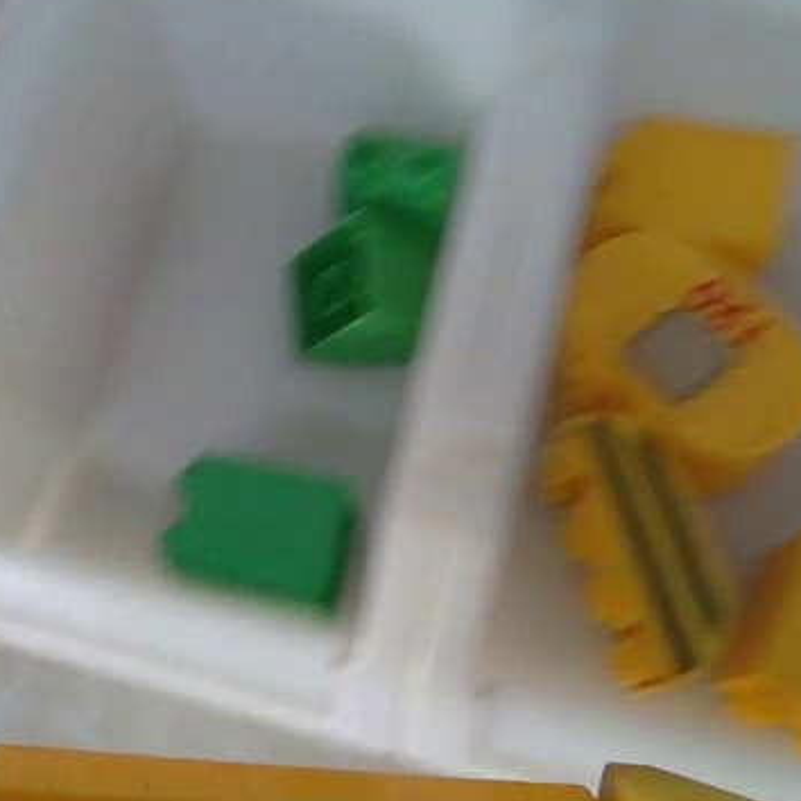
To grasp the yellow studded lego at (x=661, y=578), what opening width is needed (cm)? -> 2.6
What's the overall length of the yellow studded lego at (x=661, y=578) (cm)? -> 6.0
Estimate the real-world distance between the yellow studded lego at (x=661, y=578) and the rounded yellow lego at (x=741, y=397). I need it in cm. -> 4.6
